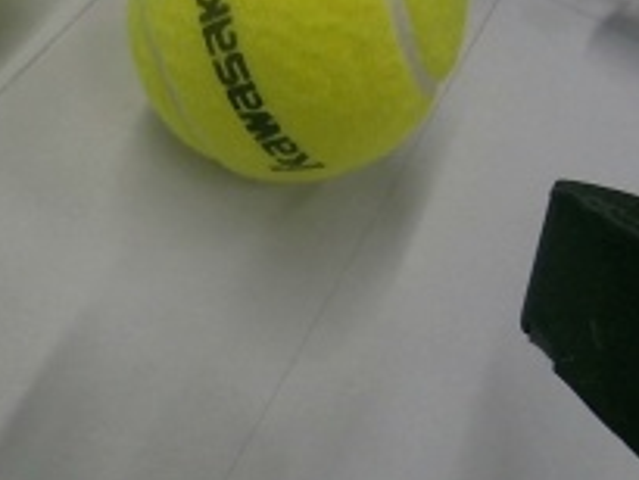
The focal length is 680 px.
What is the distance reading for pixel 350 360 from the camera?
0.142 m

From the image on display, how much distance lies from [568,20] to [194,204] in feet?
0.424

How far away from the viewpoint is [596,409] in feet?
0.306

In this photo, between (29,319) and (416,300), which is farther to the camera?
(416,300)

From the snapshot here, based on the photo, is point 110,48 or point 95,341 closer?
point 95,341

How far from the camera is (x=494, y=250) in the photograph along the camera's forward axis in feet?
0.544

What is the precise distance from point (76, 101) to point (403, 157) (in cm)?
8.1

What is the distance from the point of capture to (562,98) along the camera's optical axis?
19.8 cm

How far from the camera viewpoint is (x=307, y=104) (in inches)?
4.75

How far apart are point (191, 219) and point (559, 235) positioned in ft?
0.259

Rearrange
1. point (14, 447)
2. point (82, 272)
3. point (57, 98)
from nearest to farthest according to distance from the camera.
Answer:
point (14, 447) < point (82, 272) < point (57, 98)

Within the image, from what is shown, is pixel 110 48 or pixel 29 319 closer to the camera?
pixel 29 319

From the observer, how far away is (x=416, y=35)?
12.3 cm

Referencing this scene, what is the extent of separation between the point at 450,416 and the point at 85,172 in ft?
0.309

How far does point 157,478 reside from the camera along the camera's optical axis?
0.394 ft

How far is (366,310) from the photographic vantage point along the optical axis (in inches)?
5.87

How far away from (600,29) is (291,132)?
131 millimetres

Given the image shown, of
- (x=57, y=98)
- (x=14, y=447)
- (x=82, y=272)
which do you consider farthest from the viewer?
(x=57, y=98)

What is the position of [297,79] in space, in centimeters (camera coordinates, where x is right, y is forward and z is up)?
(-0.4, 11.8, 2.7)

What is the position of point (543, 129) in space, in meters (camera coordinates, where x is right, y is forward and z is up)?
(0.056, 0.190, 0.028)

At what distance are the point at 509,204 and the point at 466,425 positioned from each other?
58 millimetres

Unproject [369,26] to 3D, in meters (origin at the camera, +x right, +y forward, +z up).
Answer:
(0.008, 0.118, 0.035)

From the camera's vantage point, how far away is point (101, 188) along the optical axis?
0.486ft
